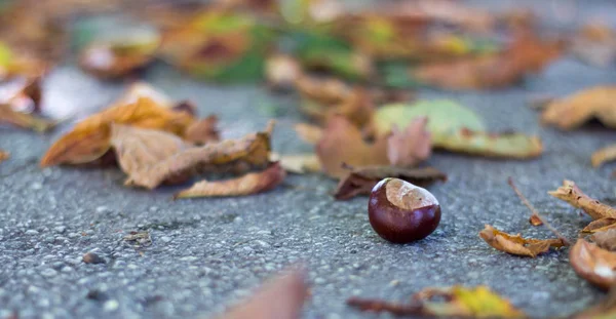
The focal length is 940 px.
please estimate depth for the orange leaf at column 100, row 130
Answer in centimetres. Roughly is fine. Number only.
50
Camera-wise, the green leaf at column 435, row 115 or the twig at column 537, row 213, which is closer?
twig
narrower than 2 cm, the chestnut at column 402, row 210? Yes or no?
No
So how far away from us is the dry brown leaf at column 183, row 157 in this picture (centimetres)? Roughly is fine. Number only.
47
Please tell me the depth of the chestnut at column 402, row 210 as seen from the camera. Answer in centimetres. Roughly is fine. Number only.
40
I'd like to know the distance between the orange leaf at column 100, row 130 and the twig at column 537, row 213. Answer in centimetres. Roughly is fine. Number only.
23
